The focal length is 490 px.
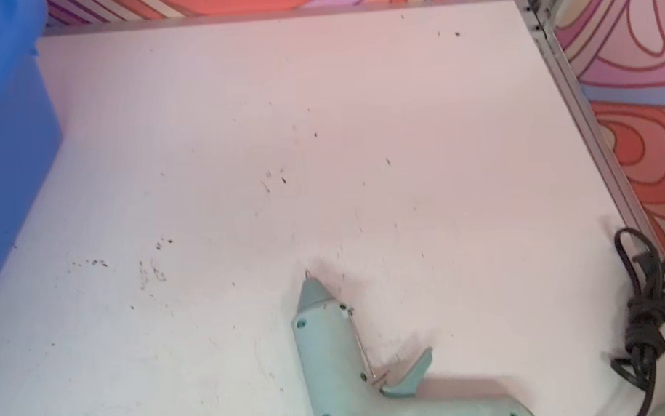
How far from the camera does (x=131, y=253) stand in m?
0.40

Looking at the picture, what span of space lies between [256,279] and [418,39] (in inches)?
11.94

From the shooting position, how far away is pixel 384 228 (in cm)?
42.1

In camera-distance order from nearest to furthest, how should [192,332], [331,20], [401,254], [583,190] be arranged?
[192,332], [401,254], [583,190], [331,20]

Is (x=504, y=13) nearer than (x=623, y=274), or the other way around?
(x=623, y=274)

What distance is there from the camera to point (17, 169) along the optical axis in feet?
1.24

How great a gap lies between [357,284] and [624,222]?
264 mm

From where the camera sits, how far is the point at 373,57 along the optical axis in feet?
1.67

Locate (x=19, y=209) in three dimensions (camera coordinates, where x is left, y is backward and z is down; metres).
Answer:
(0.239, -0.393, 0.002)

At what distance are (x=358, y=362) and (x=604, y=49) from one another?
42.5cm

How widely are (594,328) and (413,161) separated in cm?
20.6

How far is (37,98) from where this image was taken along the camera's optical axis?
0.39 meters

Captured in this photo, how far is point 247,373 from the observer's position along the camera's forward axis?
36.2 cm

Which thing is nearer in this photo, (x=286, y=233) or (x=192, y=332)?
(x=192, y=332)

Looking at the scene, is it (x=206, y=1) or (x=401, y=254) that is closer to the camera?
(x=401, y=254)

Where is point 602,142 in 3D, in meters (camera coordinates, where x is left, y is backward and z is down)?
(-0.293, -0.509, -0.066)

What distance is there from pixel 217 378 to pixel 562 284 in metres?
0.29

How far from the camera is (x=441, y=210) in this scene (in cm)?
43.3

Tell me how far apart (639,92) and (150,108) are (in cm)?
47.8

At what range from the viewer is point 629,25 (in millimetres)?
477

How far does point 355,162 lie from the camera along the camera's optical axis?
0.45m

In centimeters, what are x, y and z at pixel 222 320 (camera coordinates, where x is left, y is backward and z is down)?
(8.2, -37.8, 8.0)

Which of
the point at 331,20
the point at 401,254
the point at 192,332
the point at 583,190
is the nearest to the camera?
the point at 192,332
